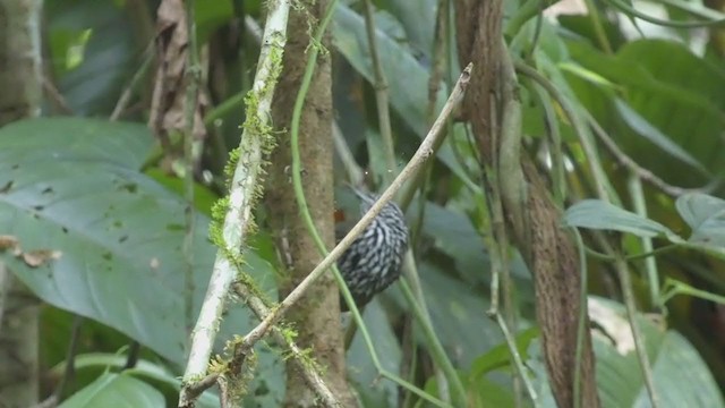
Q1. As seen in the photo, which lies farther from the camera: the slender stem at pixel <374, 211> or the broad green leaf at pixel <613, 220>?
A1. I'd go with the broad green leaf.

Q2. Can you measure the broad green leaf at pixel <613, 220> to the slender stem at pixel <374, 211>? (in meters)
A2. Roughly 0.41 meters in a straight line.

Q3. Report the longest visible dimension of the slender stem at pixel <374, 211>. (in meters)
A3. Probably 0.21 meters.

